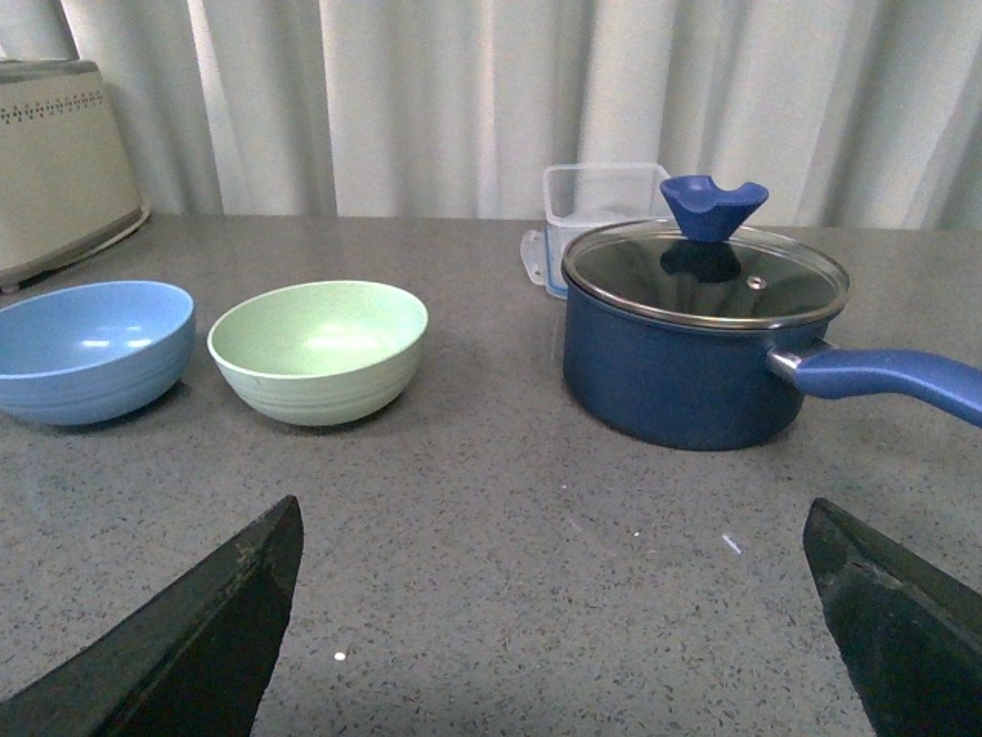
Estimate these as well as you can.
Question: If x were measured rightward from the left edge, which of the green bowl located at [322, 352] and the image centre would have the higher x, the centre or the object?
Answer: The centre

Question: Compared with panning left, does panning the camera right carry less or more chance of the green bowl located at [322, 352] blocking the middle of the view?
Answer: Less

